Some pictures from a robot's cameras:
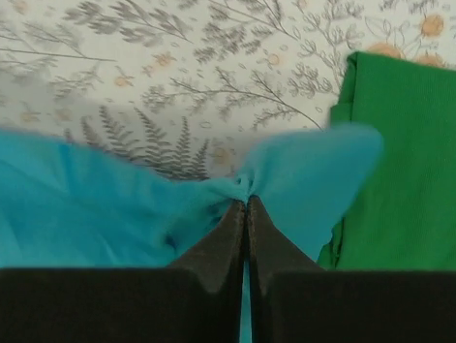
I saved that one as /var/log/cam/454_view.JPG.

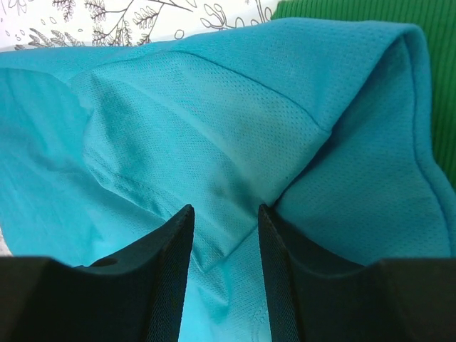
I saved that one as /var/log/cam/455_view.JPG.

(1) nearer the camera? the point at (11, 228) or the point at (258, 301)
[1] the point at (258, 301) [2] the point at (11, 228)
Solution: [1] the point at (258, 301)
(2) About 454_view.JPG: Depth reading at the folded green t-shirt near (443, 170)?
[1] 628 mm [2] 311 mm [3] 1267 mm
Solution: [2] 311 mm
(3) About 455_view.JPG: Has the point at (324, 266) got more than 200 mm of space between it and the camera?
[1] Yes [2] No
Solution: [2] No
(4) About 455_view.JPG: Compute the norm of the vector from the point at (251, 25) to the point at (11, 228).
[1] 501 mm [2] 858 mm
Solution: [1] 501 mm
